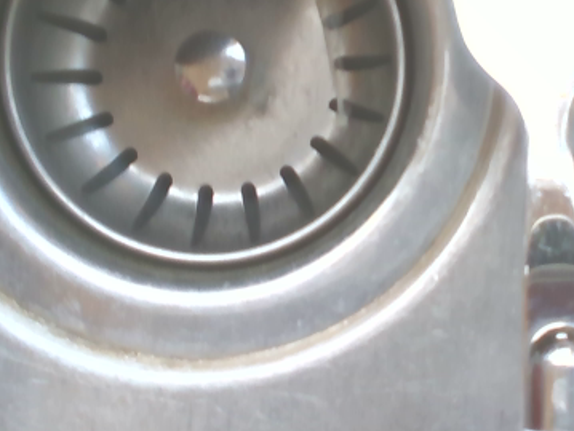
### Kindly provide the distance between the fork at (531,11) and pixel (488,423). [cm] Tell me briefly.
approx 7.6 centimeters

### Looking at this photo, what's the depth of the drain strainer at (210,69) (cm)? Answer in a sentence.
I'd say 19.7 centimeters.

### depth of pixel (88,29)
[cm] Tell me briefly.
Approximately 19.7 centimeters.

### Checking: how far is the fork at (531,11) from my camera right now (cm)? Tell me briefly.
Maybe 14.5 centimeters.

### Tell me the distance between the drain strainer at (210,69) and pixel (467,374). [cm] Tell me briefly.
Approximately 7.9 centimeters.

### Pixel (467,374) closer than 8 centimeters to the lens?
No.

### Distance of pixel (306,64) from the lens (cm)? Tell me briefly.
Estimated at 19.5 centimeters.

